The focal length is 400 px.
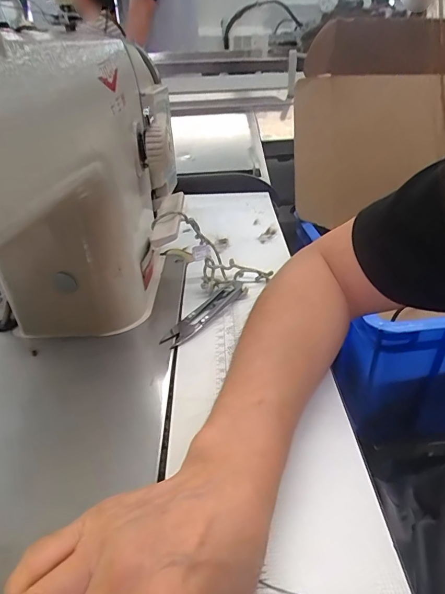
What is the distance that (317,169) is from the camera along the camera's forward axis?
0.714 metres

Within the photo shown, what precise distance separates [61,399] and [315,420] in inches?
8.41

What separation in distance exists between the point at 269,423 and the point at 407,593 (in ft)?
0.312

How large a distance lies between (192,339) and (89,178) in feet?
0.498

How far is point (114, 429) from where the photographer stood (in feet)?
1.203

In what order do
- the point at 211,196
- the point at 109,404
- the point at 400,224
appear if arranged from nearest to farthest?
the point at 400,224
the point at 109,404
the point at 211,196

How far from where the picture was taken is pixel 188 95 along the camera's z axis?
918 millimetres

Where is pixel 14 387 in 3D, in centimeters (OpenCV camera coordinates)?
(-16.7, 7.3, 32.2)

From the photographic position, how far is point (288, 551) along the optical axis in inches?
8.06

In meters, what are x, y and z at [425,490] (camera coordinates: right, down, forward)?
(0.192, 0.182, 0.378)

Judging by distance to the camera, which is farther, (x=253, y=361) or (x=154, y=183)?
(x=154, y=183)

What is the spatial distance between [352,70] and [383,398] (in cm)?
54.9

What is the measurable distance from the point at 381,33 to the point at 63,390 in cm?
74.1

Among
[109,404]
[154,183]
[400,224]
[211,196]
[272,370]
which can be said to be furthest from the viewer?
[211,196]

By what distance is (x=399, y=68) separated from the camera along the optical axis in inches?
27.90

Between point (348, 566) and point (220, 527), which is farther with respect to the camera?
point (348, 566)

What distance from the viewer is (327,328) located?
11.01 inches

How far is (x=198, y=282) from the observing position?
0.421 m

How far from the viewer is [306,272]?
311 millimetres

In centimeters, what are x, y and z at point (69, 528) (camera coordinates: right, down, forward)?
(-6.3, 9.6, 16.6)

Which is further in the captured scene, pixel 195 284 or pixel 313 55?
pixel 313 55

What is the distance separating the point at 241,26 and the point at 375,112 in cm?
183.1

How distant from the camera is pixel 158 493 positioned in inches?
7.11
